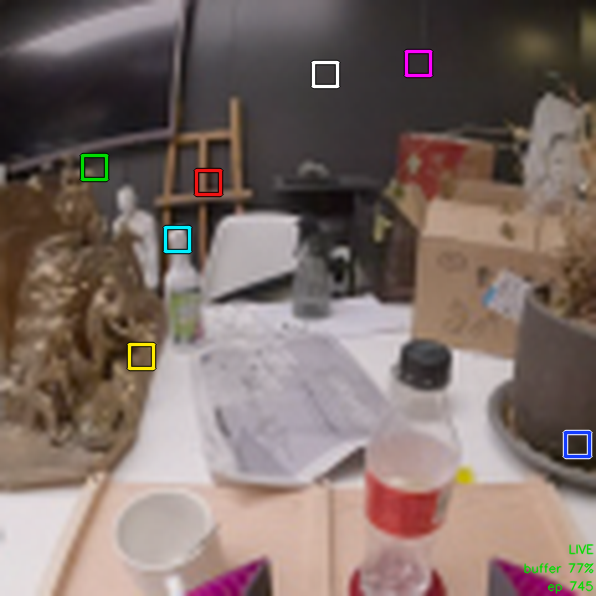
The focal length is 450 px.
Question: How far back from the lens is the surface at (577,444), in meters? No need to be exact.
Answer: 0.4

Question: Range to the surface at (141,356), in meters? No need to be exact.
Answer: 0.7

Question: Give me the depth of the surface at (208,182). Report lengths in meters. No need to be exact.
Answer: 2.4

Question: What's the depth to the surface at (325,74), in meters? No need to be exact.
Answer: 2.2

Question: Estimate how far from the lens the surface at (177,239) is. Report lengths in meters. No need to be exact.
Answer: 0.8

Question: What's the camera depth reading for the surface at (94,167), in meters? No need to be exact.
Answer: 2.3

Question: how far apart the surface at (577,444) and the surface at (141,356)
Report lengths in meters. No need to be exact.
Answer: 0.7

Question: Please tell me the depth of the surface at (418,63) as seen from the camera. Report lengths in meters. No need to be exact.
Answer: 2.2

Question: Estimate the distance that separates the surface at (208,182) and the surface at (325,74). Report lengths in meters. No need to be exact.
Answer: 0.8

